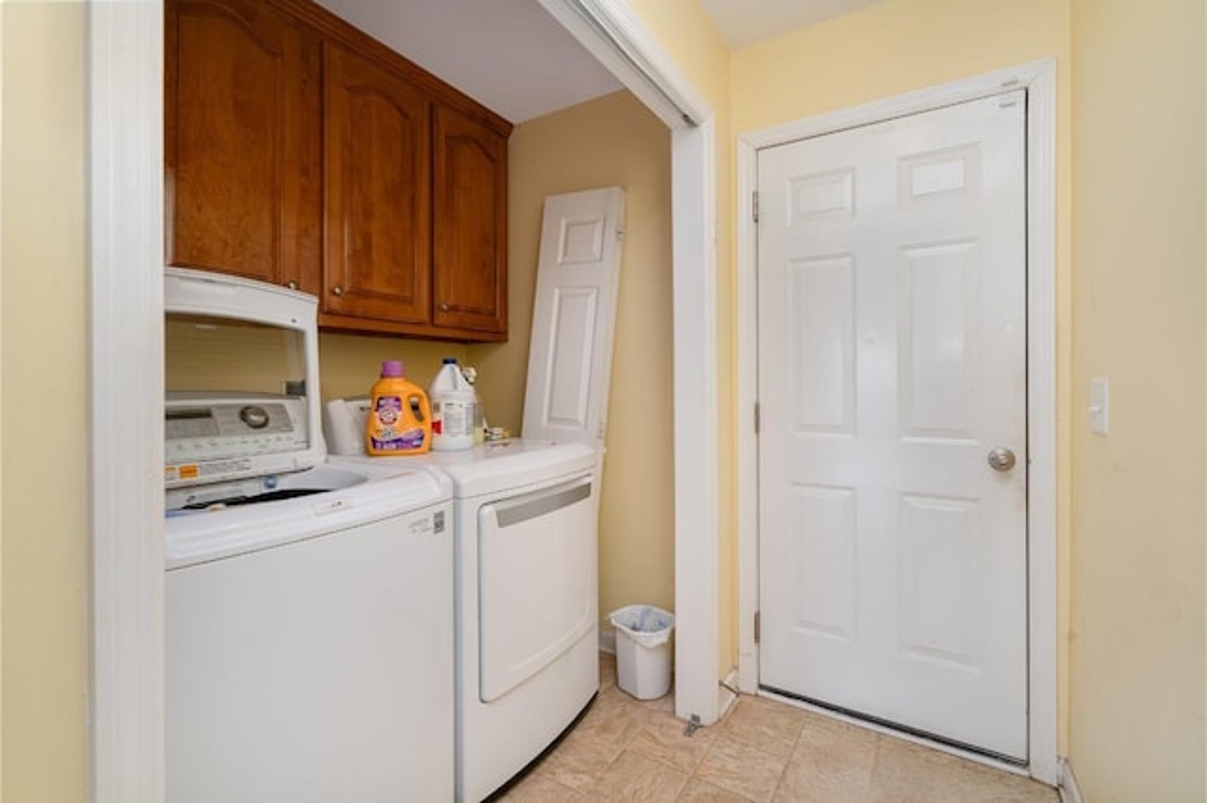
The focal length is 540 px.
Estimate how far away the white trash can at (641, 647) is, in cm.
199.1
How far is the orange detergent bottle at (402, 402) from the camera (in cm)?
173.5
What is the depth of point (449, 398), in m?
1.834
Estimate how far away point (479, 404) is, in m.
2.047
